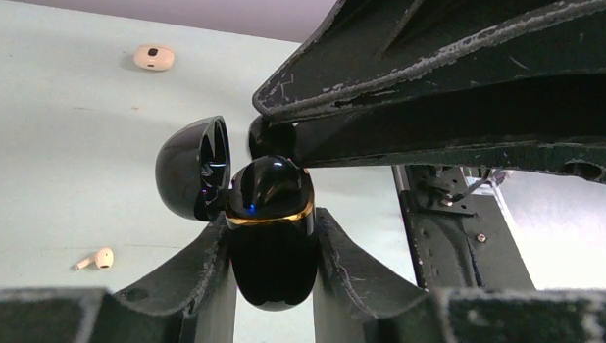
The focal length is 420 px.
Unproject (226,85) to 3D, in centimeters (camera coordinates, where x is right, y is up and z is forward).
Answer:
(-10.9, 12.1, 59.0)

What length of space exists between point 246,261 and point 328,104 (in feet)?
0.151

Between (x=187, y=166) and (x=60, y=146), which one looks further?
(x=60, y=146)

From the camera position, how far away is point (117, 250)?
1.250 feet

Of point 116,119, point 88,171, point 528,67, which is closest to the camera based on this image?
point 528,67

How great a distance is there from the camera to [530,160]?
10.9cm

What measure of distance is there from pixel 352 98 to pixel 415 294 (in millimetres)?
48

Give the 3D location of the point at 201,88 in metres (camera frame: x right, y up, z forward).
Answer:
(-0.141, 0.114, 0.575)

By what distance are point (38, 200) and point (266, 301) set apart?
0.378m

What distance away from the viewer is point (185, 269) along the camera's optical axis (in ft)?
0.293

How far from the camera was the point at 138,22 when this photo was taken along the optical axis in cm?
66.9

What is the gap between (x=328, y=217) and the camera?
0.433 feet

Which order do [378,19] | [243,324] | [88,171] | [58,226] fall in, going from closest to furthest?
[378,19]
[243,324]
[58,226]
[88,171]

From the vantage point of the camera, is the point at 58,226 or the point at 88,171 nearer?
the point at 58,226

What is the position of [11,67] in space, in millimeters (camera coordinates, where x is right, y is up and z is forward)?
(-388, 139, 536)

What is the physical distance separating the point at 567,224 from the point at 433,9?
0.511 metres

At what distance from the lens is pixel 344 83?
103 millimetres

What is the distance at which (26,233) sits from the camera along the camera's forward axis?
375 mm

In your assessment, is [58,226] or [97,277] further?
[58,226]

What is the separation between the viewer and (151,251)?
388mm

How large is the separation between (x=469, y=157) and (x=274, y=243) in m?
0.056

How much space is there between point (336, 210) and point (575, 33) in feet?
1.301

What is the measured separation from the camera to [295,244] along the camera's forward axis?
0.111 m
